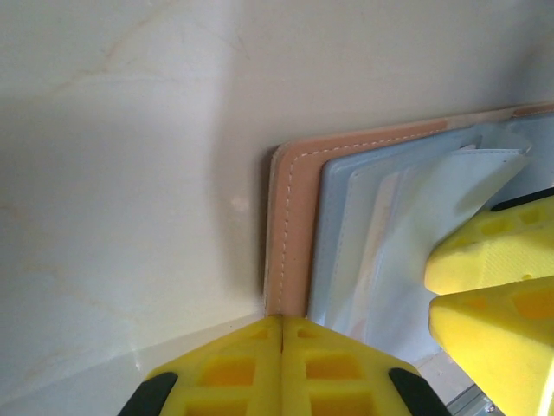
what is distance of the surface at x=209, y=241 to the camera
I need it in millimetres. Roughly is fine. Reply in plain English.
The estimated depth of the surface at x=209, y=241 from the camera is 73 mm.

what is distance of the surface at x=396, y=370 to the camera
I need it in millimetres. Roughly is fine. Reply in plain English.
The estimated depth of the surface at x=396, y=370 from the camera is 63 mm.

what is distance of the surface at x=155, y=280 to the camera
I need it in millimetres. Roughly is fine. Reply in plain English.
The estimated depth of the surface at x=155, y=280 from the camera is 70 mm.

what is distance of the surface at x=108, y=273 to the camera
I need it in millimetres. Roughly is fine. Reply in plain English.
The estimated depth of the surface at x=108, y=273 from the camera is 64 mm.

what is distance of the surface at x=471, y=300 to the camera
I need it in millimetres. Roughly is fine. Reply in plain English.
The estimated depth of the surface at x=471, y=300 from the camera is 98 mm.

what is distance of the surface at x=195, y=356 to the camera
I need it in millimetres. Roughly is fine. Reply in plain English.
The estimated depth of the surface at x=195, y=356 from the camera is 70 mm.

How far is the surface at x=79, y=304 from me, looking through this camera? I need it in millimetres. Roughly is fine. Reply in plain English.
The camera sees the surface at x=79, y=304 at a depth of 63 mm.

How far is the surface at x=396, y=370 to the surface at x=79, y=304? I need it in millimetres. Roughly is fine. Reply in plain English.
The straight-line distance between the surface at x=396, y=370 and the surface at x=79, y=304 is 60 mm.

